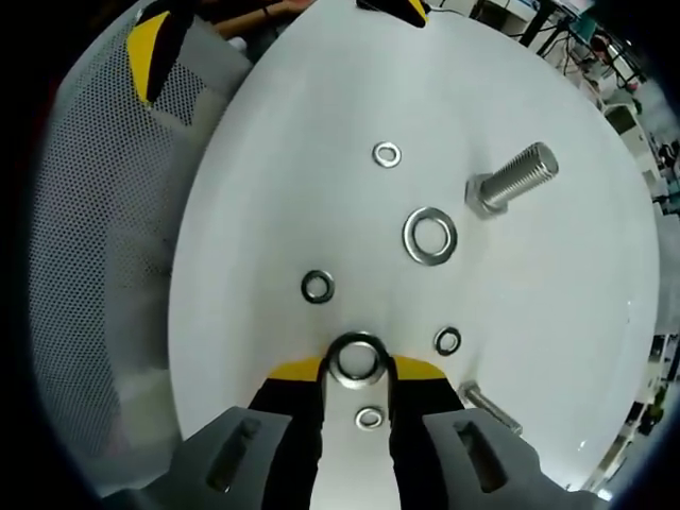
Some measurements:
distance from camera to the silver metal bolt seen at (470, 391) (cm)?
11.6
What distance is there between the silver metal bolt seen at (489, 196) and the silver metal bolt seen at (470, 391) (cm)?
12.7
